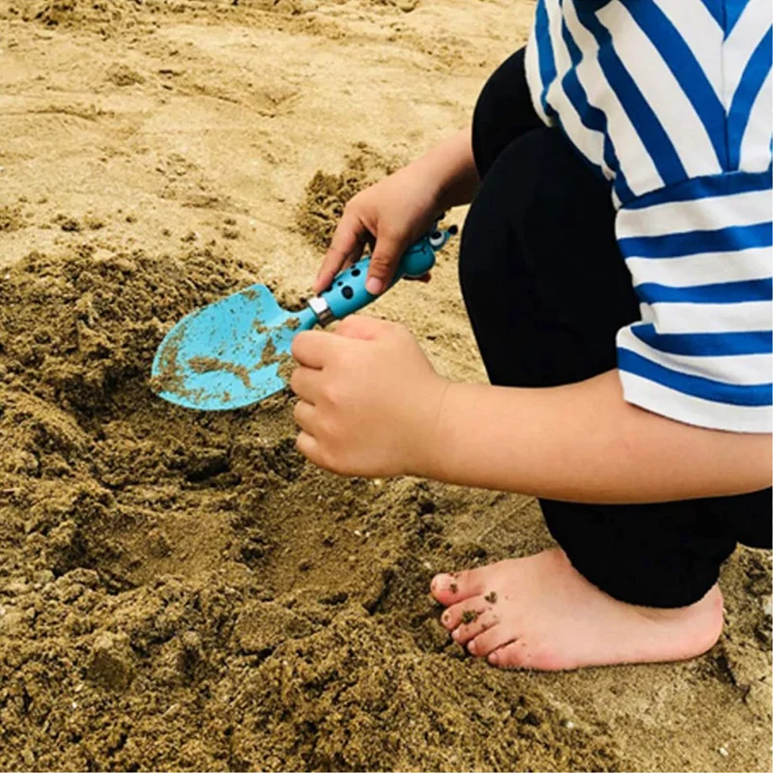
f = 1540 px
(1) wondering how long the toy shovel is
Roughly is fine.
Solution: ~0.18 metres
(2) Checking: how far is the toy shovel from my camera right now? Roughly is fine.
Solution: ~0.81 metres
